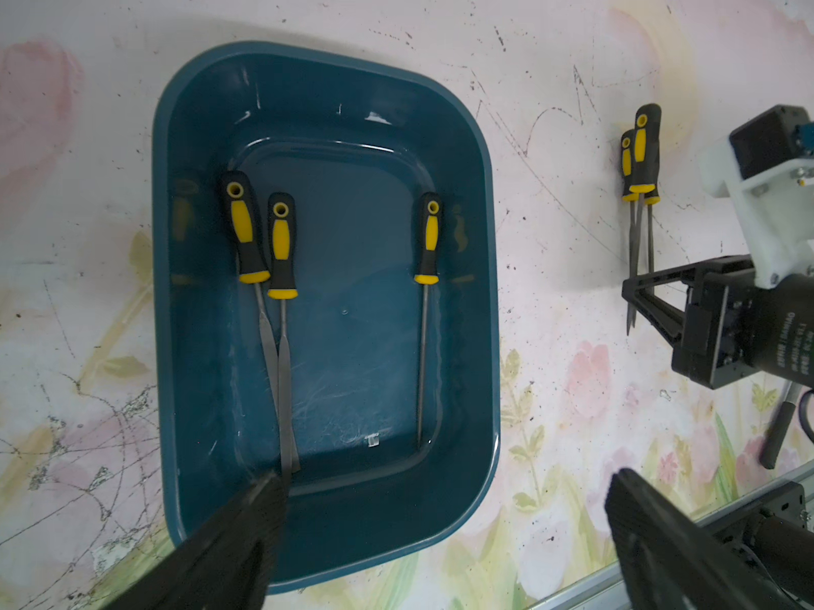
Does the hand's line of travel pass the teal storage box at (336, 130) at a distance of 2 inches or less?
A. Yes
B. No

B. No

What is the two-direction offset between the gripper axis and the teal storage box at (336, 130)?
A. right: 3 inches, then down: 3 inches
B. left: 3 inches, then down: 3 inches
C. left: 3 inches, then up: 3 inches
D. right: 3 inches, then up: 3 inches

C. left: 3 inches, then up: 3 inches

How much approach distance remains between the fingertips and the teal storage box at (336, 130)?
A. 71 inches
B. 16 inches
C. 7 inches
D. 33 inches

C. 7 inches

